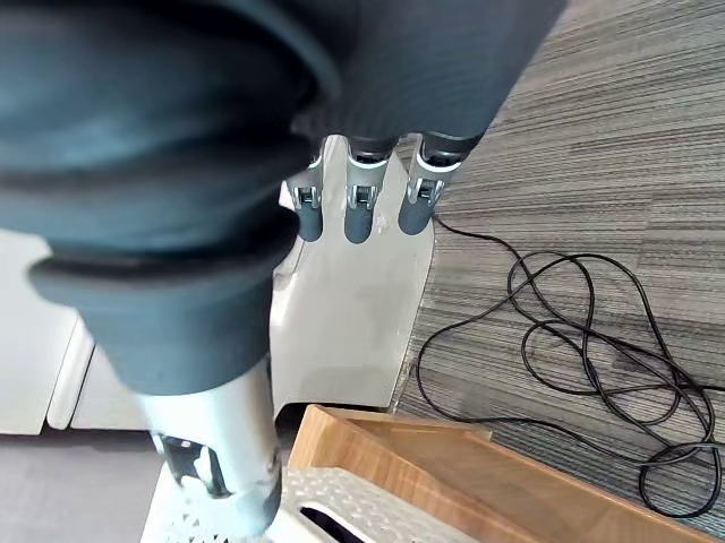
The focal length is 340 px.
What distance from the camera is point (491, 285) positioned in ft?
2.142

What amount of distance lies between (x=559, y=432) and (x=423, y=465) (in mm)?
361

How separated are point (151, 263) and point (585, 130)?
30.51 inches

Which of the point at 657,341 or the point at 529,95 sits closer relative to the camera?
the point at 657,341

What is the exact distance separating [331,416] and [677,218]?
0.561m

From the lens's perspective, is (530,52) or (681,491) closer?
(530,52)

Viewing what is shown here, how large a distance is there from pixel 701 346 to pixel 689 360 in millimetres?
23

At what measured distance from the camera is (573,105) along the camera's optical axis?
0.645m

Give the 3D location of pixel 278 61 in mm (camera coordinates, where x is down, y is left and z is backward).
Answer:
(-29, 10, -44)

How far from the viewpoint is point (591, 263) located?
1.798ft

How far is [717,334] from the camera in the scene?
16.83 inches

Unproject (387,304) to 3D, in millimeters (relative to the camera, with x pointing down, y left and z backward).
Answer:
(42, -71, -699)

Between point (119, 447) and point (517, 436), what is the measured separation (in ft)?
1.816

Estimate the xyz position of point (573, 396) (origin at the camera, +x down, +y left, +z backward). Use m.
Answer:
(0.169, -0.332, -0.515)

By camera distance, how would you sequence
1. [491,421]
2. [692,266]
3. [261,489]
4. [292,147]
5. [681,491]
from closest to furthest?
1. [292,147]
2. [261,489]
3. [681,491]
4. [692,266]
5. [491,421]

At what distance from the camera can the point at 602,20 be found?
2.145 ft

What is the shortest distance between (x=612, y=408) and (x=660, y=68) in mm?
564

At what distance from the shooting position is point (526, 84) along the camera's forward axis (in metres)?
0.731

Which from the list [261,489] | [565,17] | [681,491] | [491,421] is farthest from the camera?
[565,17]

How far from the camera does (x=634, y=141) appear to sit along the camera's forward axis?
557 mm

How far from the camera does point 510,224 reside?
26.05 inches

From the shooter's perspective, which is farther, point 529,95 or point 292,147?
point 529,95

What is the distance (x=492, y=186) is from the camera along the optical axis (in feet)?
2.337
